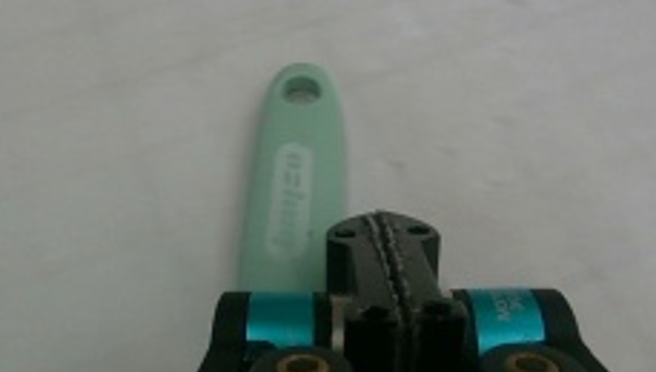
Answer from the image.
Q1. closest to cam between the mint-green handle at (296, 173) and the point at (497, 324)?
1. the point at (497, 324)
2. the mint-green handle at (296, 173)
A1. 1. the point at (497, 324)

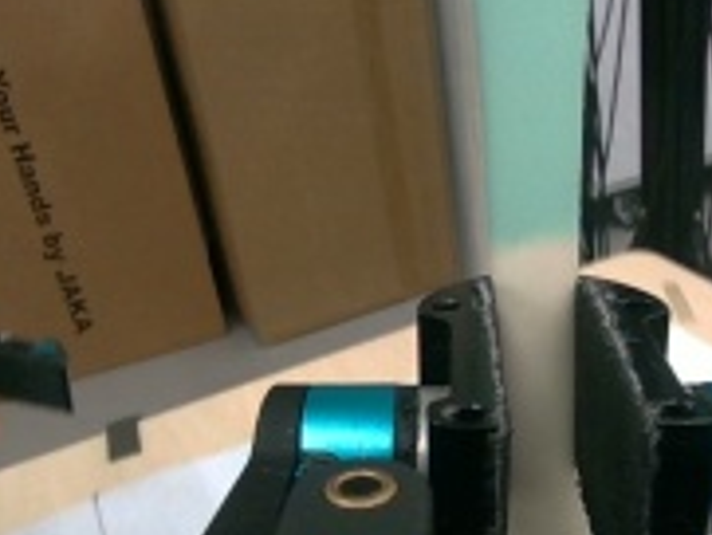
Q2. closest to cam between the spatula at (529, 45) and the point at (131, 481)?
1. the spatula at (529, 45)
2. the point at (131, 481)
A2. 1. the spatula at (529, 45)

